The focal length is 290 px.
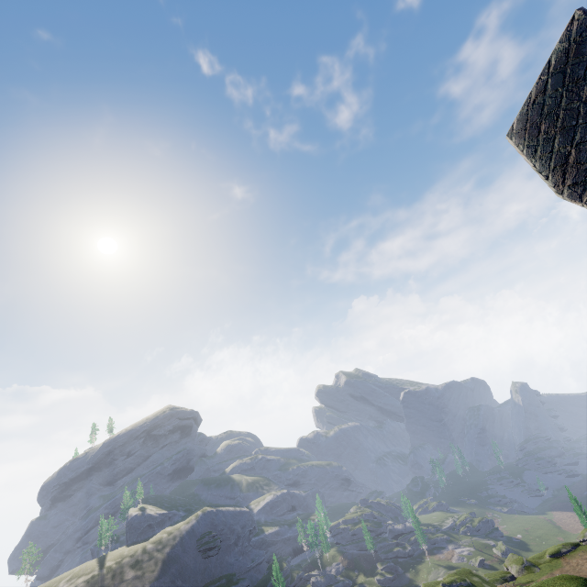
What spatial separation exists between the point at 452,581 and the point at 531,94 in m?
65.2

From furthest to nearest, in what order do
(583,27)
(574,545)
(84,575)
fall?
(84,575) → (574,545) → (583,27)

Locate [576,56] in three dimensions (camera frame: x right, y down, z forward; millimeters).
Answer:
(3188, -2671, 3307)

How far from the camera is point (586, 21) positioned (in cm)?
321

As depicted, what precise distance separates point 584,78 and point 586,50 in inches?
11.2

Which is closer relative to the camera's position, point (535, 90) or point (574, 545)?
point (535, 90)

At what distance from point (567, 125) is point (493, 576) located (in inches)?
2775

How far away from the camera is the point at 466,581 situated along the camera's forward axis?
4438 centimetres

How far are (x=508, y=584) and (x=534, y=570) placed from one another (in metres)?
6.39

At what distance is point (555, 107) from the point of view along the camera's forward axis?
3502 mm

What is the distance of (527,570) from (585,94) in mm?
71768

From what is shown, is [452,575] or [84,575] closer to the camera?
[452,575]

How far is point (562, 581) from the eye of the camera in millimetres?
24594

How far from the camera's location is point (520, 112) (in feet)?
12.6

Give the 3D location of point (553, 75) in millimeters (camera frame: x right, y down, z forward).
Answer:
(3099, -2596, 3498)

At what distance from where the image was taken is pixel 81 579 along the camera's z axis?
74.8m

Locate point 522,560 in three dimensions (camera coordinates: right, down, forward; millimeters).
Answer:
(37352, 43640, 47906)

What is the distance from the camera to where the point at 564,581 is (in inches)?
971

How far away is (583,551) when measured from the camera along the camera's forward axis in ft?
156

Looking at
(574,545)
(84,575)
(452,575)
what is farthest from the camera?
(84,575)

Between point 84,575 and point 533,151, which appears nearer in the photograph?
point 533,151

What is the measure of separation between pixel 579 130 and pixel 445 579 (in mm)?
66230

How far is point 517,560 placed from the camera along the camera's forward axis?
48.3m
